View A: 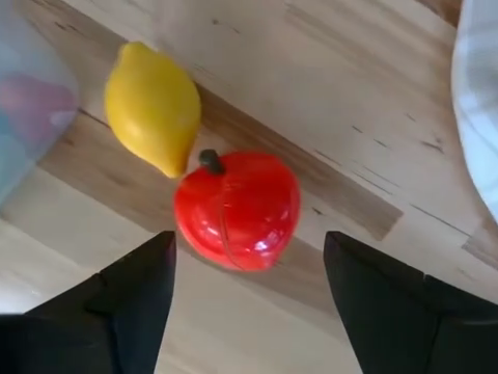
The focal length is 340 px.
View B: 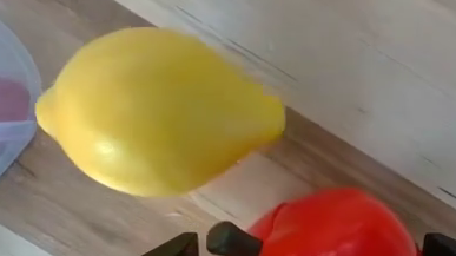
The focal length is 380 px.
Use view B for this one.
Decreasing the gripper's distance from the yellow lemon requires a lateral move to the left.
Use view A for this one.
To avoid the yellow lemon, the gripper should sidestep right.
